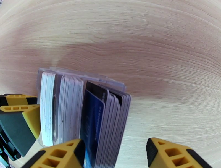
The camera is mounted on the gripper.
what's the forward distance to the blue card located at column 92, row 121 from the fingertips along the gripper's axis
About 0.2 in
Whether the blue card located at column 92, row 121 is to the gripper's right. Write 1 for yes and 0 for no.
0
